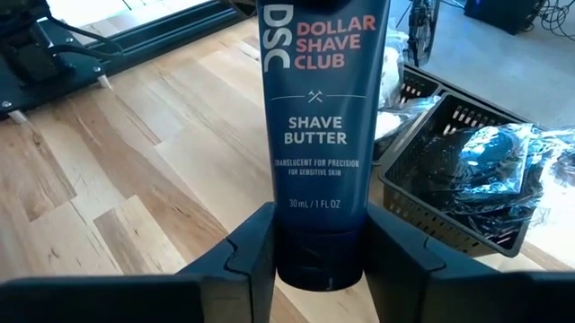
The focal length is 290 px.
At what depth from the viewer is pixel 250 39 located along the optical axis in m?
0.494

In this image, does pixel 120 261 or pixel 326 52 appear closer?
pixel 326 52

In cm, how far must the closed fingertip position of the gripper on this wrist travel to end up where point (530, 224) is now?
19.9

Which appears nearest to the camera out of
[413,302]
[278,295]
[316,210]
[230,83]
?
[413,302]

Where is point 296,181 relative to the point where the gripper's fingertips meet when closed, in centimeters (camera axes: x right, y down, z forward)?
(-1.0, -1.3, -2.4)

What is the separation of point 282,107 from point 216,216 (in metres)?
0.226

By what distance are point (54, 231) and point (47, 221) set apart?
17 mm

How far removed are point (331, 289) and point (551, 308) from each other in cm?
6.0

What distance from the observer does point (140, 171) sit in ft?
1.038

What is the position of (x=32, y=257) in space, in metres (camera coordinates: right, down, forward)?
(-0.231, 0.085, 0.255)

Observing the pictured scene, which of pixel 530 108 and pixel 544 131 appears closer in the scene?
pixel 544 131

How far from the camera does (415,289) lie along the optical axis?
0.207 ft

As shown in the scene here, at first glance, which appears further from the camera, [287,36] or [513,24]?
[513,24]

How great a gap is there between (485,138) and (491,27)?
2.587m

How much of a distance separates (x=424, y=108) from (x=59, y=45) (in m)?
0.460

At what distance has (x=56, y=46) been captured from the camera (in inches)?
14.72

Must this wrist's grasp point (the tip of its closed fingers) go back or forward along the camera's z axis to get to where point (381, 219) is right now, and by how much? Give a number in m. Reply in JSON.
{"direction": "back", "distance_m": 0.023}

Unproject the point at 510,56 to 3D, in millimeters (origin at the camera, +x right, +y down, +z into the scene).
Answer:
(1483, -719, 1966)

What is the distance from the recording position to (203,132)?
0.355 m

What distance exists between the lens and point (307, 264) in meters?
0.088

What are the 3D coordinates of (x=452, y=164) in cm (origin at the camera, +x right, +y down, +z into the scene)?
(15.2, 0.3, 27.8)

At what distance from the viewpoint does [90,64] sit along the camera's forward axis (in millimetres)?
399

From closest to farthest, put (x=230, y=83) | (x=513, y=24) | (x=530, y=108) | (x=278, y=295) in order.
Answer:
(x=278, y=295) → (x=230, y=83) → (x=530, y=108) → (x=513, y=24)

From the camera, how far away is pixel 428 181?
286mm

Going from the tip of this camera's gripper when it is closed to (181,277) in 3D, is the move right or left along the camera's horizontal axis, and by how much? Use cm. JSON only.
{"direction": "left", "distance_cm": 2.4}

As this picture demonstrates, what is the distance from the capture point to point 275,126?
84 mm

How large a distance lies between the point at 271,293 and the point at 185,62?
0.440 meters
